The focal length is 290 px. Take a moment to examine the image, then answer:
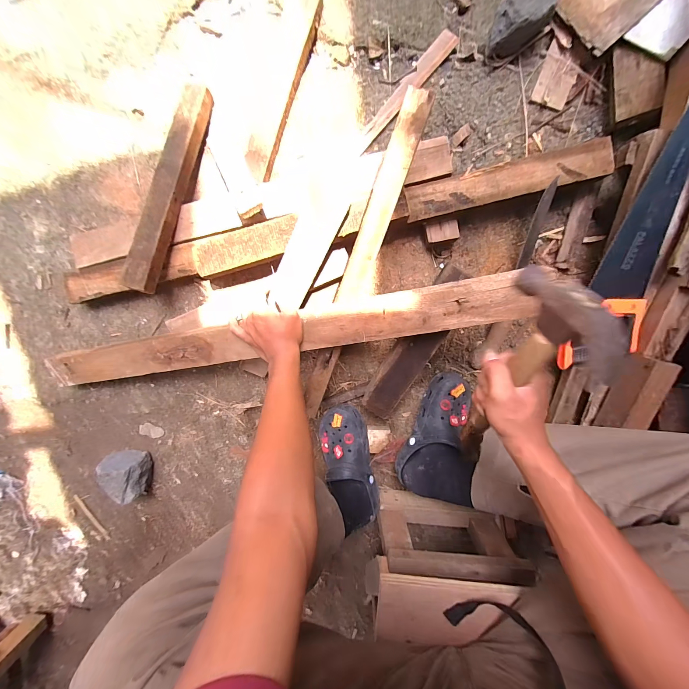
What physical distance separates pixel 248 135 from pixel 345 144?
18.2cm

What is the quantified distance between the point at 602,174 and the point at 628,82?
0.547 ft

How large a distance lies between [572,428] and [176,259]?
74.1 cm

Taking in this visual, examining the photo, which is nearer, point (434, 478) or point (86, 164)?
point (434, 478)

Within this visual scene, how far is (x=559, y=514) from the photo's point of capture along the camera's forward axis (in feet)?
0.996

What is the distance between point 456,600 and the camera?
40.9 centimetres

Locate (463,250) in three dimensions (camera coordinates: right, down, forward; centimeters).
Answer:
(24.7, -19.6, 60.3)

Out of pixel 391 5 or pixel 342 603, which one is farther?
pixel 342 603

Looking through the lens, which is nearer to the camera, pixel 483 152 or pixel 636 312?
pixel 636 312

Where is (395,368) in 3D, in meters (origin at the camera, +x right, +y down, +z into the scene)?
(0.095, 0.044, 0.537)

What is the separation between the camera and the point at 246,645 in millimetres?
179

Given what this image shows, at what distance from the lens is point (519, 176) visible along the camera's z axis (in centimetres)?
49.9

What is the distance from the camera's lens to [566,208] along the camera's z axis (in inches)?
22.27

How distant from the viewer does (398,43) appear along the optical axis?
1.808ft

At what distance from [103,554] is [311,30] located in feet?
4.041

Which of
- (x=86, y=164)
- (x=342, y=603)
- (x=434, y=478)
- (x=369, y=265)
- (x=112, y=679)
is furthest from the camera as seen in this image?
(x=342, y=603)

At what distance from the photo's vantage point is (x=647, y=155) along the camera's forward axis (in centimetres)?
44.8

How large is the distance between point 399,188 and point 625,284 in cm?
42.3

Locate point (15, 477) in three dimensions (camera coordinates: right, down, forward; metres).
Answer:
(-0.780, 0.315, 0.688)

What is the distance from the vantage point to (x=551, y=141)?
0.554m

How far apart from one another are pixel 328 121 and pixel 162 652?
766mm

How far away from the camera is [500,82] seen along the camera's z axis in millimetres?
547

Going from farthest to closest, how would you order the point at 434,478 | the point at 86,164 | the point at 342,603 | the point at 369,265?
1. the point at 342,603
2. the point at 86,164
3. the point at 434,478
4. the point at 369,265
